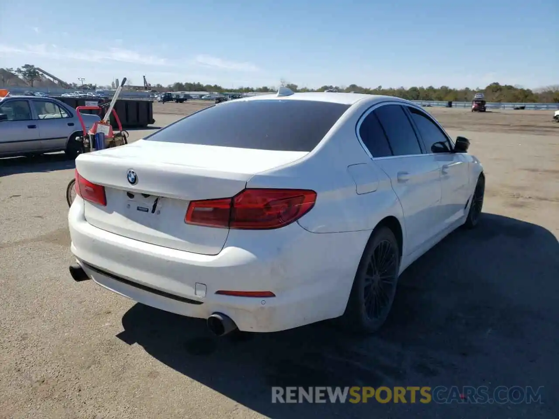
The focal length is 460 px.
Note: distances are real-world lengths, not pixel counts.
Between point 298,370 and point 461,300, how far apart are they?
1.79 metres

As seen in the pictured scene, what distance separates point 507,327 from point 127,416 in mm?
2758

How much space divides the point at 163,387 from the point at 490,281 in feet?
10.4

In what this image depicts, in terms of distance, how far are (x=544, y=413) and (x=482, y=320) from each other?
1.12 metres

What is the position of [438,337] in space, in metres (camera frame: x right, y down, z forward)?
(1.14, 0.92, 3.34)

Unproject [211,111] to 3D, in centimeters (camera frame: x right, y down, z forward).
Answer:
(-58, -84, 398)

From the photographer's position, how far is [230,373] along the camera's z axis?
2.88 meters

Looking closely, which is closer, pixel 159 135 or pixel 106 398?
pixel 106 398

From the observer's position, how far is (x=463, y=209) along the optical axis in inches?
212

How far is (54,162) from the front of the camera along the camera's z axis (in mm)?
11523

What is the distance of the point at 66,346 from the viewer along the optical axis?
123 inches

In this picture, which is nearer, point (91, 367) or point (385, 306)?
point (91, 367)

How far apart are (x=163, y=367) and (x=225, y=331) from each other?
2.22 ft

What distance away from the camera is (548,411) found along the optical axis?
2562 mm

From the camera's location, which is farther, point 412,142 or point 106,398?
point 412,142

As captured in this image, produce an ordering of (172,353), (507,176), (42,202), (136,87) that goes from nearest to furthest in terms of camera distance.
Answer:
(172,353) < (42,202) < (136,87) < (507,176)

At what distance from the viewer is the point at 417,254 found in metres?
4.09

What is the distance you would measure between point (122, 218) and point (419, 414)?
207 cm

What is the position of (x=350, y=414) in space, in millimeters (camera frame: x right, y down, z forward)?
(389, 1119, 2527)

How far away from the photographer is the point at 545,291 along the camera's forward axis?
4168mm

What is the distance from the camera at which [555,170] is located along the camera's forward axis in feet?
37.2

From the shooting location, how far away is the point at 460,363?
3.02 metres

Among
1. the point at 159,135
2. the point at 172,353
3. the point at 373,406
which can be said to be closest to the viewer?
the point at 373,406
